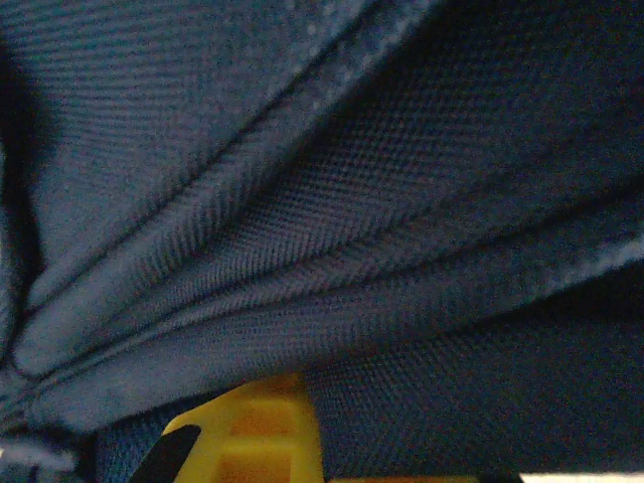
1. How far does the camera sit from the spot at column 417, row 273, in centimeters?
6.2cm
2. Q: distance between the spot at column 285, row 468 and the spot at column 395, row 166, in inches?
1.9in
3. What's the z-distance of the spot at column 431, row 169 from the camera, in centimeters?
5.9cm
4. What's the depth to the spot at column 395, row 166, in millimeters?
61mm
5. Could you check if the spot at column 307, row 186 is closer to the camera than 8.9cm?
yes
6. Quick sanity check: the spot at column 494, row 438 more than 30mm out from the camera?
yes
